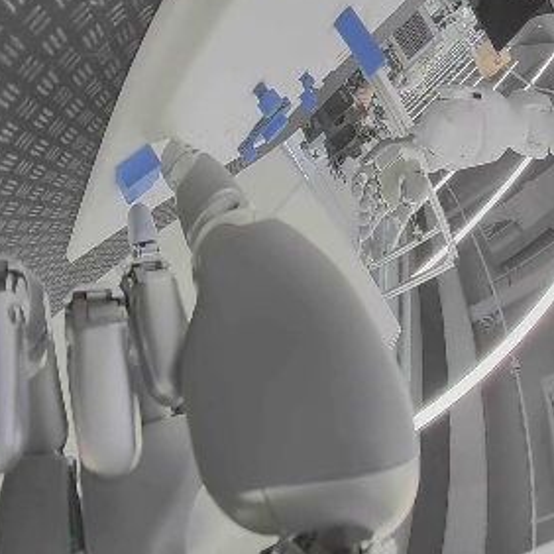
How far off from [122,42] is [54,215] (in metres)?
0.08

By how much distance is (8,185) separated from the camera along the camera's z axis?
0.06 metres

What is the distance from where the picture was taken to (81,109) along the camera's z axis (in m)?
0.07

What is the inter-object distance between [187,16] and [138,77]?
0.03 metres

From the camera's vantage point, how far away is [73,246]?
135mm

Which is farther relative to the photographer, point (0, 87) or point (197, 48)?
point (197, 48)

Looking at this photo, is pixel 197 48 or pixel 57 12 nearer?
pixel 57 12

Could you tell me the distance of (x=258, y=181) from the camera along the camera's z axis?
1401mm

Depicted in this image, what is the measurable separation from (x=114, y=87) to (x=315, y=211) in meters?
1.37

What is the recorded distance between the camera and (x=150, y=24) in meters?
0.07

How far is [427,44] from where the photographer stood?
1863 mm

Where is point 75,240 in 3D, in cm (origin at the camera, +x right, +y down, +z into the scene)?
(-12.3, -1.7, 13.1)

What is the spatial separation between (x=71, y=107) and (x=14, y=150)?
0.90 inches

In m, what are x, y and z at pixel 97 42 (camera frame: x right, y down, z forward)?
(-0.050, -0.056, 0.053)

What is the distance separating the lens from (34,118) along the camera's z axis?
5.2 centimetres

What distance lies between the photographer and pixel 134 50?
6.8 cm

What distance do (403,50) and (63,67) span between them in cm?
272.2

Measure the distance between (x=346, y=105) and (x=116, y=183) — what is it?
186.1cm

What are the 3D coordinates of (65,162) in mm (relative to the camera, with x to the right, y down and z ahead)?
(-84, -38, 80)

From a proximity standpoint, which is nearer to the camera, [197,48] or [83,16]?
[83,16]

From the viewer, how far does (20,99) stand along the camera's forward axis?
0.04 meters
